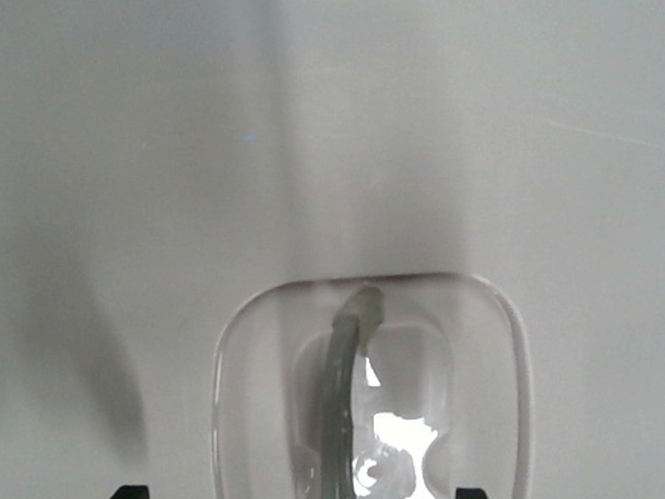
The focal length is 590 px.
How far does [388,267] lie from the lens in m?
0.168

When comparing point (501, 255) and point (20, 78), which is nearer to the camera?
point (20, 78)

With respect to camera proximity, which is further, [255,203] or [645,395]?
[645,395]

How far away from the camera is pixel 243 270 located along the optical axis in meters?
0.165

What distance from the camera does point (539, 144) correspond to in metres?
0.164

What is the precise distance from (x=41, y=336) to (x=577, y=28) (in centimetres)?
16.6

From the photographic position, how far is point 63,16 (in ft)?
0.485

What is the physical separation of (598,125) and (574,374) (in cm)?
7.4

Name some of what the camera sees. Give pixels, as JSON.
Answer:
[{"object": "clear handle", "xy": [339, 449]}]

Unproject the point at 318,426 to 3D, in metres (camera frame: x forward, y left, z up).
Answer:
(0.179, 0.005, -0.055)

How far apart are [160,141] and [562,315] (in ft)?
0.408

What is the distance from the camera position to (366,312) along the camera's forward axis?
169 mm

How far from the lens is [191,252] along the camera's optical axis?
163 millimetres

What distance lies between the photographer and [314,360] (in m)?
0.173

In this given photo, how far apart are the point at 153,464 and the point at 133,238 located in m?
0.070

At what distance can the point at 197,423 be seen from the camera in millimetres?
174

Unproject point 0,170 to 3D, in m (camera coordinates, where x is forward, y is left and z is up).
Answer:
(0.153, 0.085, 0.020)
